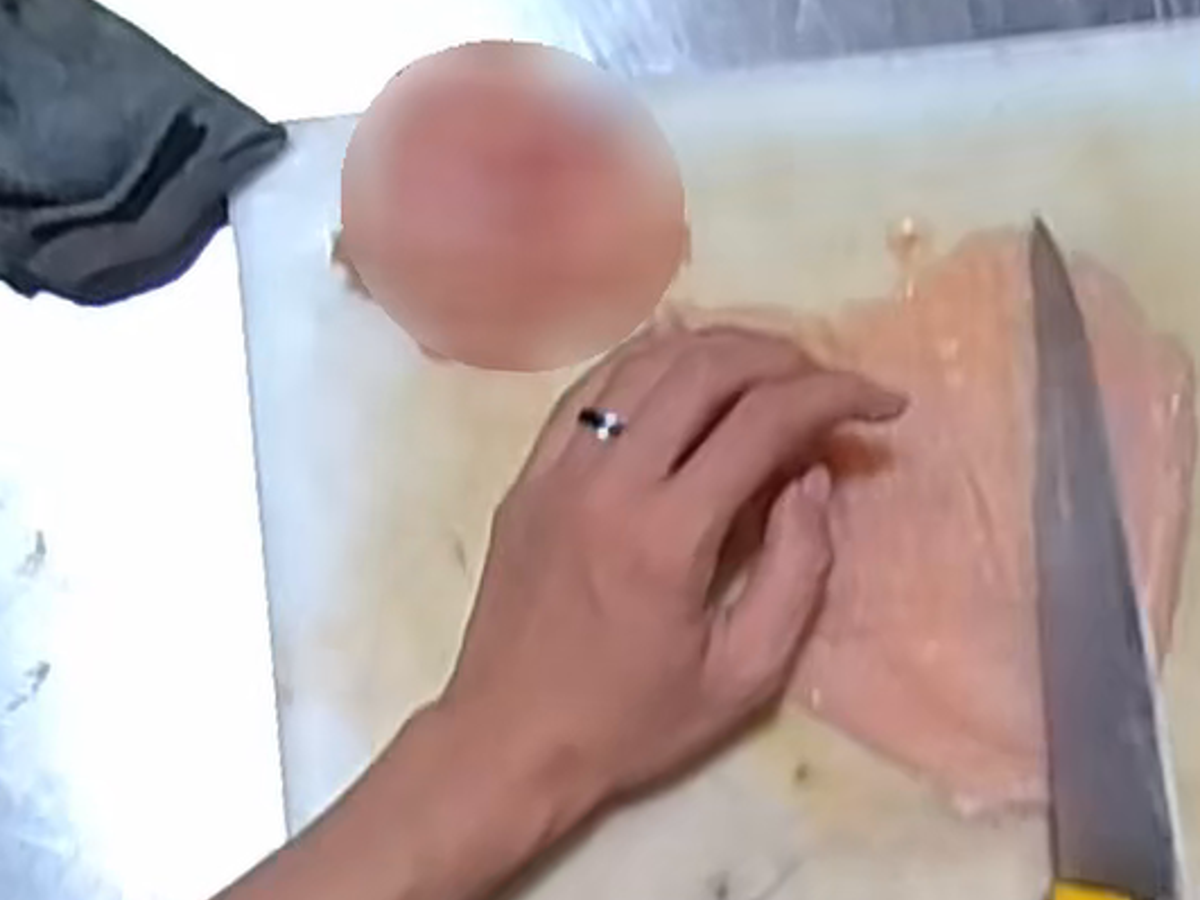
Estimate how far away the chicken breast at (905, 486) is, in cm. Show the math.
Edges: (971, 234), (971, 816)
Physical size ≈ 17.6 cm
Apparent size = 816 - 234 = 582 px
Focal length ≈ 1550 px
Depth = focal length * physical size / apparent size = 1550 * 17.6 / 582 = 46.9 cm
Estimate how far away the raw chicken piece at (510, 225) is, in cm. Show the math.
Edges: (339, 205), (686, 207)
Physical size ≈ 10.6 cm
Apparent size = sqrt((686 - 339)^2 + (207 - 205)^2) = 347 px
Depth = focal length * physical size / apparent size = 1550 * 10.6 / 347 = 47.3 cm
